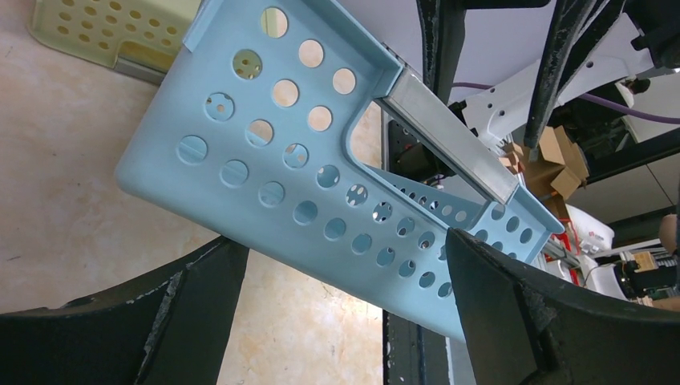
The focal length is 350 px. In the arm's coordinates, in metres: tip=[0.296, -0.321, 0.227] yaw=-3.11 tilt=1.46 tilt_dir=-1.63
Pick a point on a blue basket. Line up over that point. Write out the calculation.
Blue basket: at (284, 194)
Where the gripper would land: (345, 237)
Gap right in the picture ≈ -0.038 m
Gap up in the picture ≈ 0.001 m
Picture right, in the arm's axes = (cos(yaw), sin(yaw)) = (cos(-3.11), sin(-3.11)) = (-1.000, -0.032)
Picture up, in the arm's axes = (-sin(yaw), cos(yaw)) = (0.032, -1.000)
Move = gap right × picture right + gap up × picture up = -0.038 × (-1.000, -0.032) + 0.001 × (0.032, -1.000) = (0.038, 0.000) m
Target = tip + move = (0.296, -0.321) + (0.038, 0.000) = (0.334, -0.321) m
Distance to move = √(0.038² + 0.000²) = 0.038 m
Lined up before moving (within 0.02 m)? 0.038 ≥ 0.02, so no
